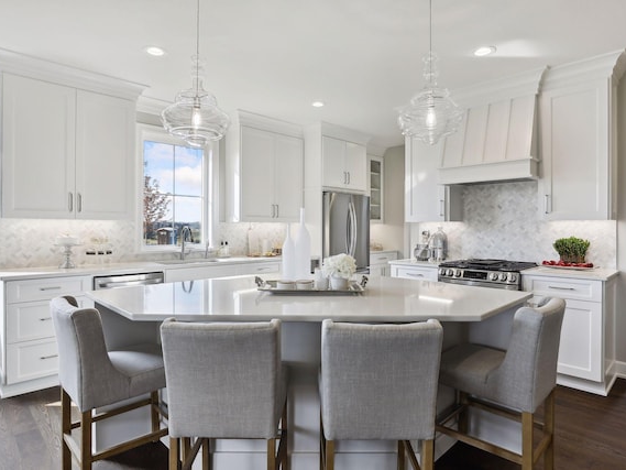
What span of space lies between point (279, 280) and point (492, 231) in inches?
113

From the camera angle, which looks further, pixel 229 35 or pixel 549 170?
pixel 549 170

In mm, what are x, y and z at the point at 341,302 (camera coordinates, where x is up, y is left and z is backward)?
(-327, -138, -2007)

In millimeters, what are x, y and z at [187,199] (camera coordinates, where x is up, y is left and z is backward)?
(406, 1444, -4702)

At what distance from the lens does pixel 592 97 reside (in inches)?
135

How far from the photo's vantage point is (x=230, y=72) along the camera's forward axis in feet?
11.5

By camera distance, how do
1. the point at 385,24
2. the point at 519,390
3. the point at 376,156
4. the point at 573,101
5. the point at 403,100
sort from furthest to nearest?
the point at 376,156, the point at 403,100, the point at 573,101, the point at 385,24, the point at 519,390

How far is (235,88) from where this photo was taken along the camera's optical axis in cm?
390

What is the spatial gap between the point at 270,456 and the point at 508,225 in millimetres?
3627

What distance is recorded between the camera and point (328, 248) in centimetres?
518

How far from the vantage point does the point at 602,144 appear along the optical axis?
134 inches

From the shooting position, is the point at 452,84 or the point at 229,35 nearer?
the point at 229,35

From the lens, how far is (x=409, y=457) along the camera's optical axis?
1742mm

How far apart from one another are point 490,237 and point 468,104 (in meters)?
1.40

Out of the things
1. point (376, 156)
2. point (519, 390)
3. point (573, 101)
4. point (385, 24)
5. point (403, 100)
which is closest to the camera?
point (519, 390)

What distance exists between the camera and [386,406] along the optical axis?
1470mm

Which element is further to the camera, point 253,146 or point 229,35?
point 253,146

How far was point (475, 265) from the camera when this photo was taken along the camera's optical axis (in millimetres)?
3854

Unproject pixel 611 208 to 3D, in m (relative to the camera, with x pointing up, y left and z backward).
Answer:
(0.21, -2.41, -3.38)

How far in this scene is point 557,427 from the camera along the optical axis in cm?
264

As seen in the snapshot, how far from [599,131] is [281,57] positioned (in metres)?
2.65

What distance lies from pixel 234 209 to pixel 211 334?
348 centimetres

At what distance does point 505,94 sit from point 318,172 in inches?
88.3
